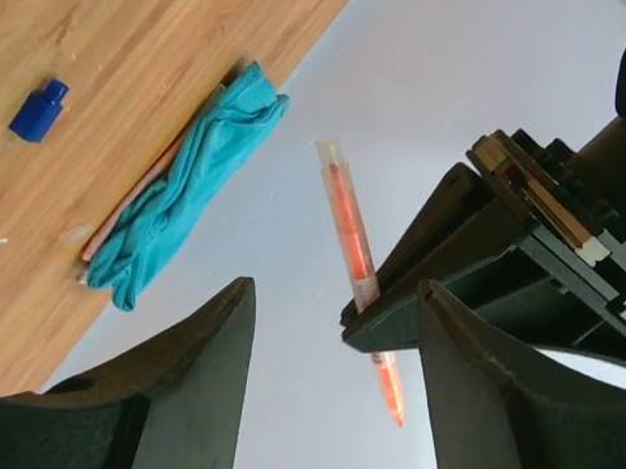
> Along its longest axis, how long is the blue pen cap at pixel x=39, y=111?
3.3 centimetres.
